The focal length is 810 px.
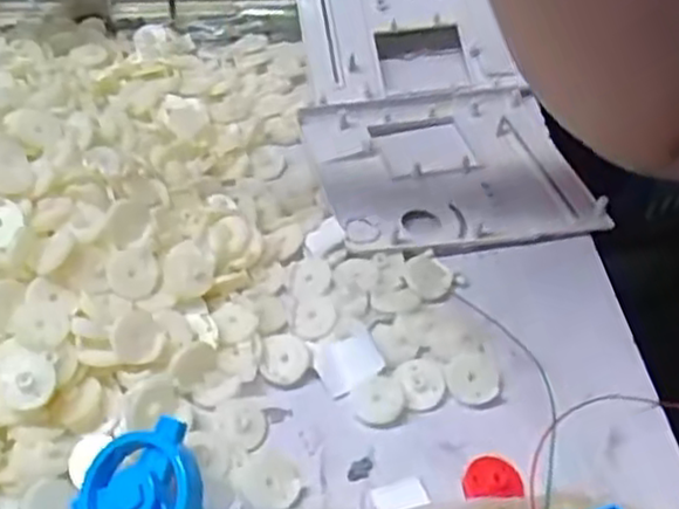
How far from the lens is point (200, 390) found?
1.182ft

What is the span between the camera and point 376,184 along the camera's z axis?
1.479ft

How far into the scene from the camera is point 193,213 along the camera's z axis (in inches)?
16.62

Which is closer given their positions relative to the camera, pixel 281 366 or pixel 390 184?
pixel 281 366

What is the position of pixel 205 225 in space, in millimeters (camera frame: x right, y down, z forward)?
(-69, -15, 413)

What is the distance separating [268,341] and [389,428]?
0.070 metres

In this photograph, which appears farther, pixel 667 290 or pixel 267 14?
pixel 667 290

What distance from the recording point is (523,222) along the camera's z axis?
1.422 feet

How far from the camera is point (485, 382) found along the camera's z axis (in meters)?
0.364

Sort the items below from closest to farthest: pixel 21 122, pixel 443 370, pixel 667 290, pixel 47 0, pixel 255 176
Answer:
pixel 443 370 < pixel 21 122 < pixel 255 176 < pixel 47 0 < pixel 667 290

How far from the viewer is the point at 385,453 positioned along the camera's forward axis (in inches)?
13.56

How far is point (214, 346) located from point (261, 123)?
17.7 centimetres

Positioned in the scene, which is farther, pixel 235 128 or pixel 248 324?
pixel 235 128

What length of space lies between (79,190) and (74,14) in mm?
234

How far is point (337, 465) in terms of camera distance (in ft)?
1.120

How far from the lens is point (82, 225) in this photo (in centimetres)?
37.4

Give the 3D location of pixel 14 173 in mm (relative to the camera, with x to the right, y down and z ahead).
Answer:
(-157, -39, 382)

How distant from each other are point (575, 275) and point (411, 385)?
11.2cm

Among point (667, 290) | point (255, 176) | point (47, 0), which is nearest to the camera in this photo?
point (255, 176)

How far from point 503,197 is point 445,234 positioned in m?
0.046

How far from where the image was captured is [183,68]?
516mm

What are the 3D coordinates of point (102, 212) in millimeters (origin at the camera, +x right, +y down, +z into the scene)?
(-113, -20, 380)

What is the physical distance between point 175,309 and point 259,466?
3.25 inches
